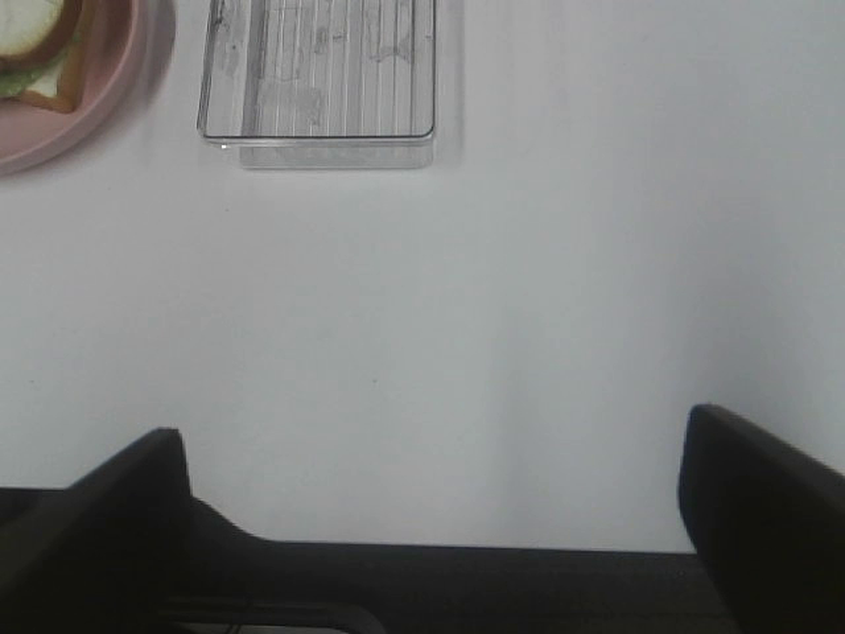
How much reach is still needed along the approach axis to get level with the pink plate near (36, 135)?
31.8 cm.

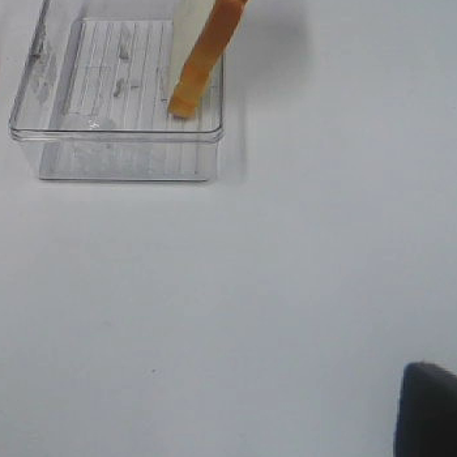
How much reach is still needed along the approach axis to get level with the top bread slice near (209, 12)?
30.8 cm.

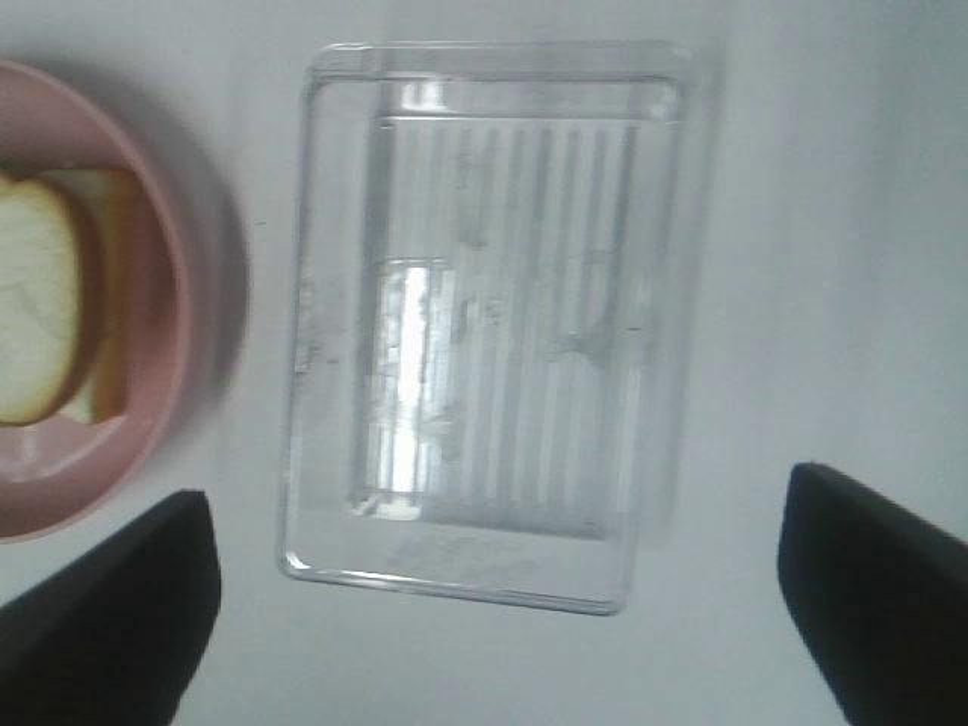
How much reach is still needed along the approach axis to get level with the pink plate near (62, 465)?
20.9 cm.

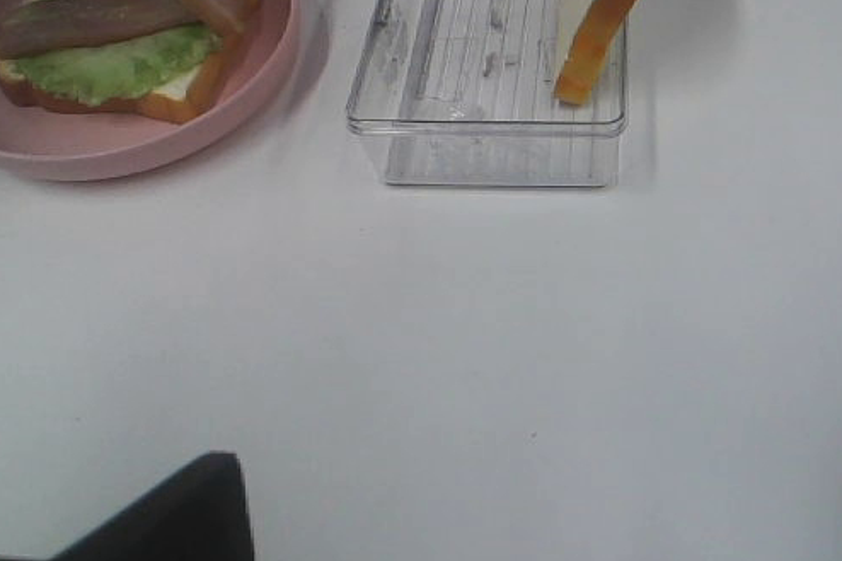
How much reach is still needed along the approach axis to get level with the plate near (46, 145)?
35.3 cm.

